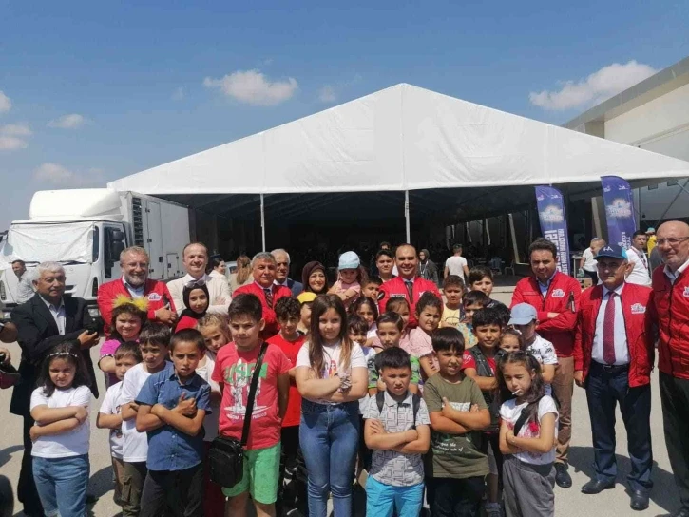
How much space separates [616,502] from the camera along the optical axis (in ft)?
10.9

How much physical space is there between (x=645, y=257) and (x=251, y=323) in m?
7.38

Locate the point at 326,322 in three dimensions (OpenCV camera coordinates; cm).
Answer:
(-10, 36, 271)

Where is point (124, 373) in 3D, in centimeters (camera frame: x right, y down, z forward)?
(-136, 71, 297)

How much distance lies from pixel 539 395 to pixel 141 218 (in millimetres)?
10449

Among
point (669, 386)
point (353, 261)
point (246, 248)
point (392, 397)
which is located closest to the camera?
point (392, 397)

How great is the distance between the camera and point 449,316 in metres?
3.79

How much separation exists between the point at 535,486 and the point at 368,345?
135 cm

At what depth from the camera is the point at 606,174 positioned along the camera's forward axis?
11923 mm

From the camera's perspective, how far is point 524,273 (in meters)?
20.6

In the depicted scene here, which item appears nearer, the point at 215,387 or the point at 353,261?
the point at 215,387

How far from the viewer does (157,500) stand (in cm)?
258

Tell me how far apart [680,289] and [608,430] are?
1190 millimetres

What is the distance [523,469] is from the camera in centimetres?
260

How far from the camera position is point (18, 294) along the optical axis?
8.72 metres

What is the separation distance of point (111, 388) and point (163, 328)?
0.51 metres

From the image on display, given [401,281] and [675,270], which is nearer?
[675,270]

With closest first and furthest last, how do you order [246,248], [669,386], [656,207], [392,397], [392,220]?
1. [392,397]
2. [669,386]
3. [656,207]
4. [246,248]
5. [392,220]

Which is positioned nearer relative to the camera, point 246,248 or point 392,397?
point 392,397

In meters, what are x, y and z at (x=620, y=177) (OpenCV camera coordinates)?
(6.73, -1.98, 11.74)

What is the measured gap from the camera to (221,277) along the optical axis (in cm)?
437

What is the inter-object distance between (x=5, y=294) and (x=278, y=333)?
9470 mm

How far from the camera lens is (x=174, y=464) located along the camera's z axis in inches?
101
